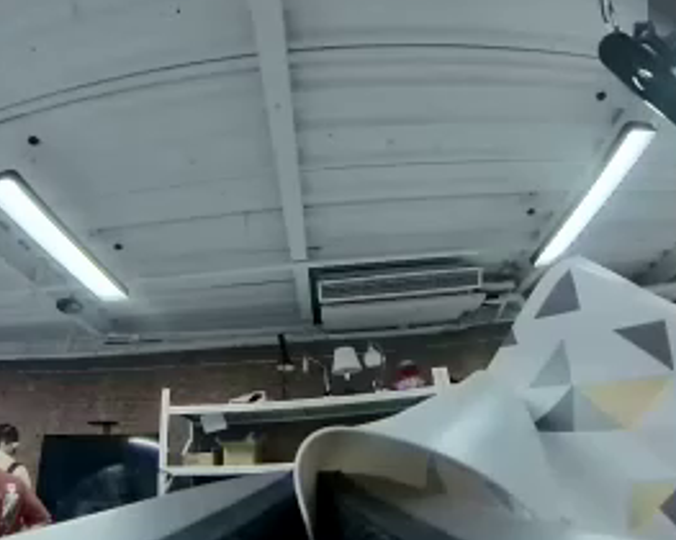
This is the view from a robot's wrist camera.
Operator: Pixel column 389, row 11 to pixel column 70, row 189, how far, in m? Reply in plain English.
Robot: It's about 2.07 metres.
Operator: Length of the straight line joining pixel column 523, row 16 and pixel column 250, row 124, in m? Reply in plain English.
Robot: Approximately 1.51 metres.
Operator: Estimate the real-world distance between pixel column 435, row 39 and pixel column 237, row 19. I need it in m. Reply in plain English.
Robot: Just about 0.94 metres.
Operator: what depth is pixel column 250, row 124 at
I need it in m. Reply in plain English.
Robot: The depth is 2.02 metres.
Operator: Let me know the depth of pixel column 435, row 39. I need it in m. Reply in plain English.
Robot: The depth is 1.74 metres.
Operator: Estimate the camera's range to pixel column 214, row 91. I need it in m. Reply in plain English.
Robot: About 1.78 metres from the camera.
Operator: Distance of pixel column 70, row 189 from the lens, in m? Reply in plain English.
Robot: About 2.09 metres from the camera.
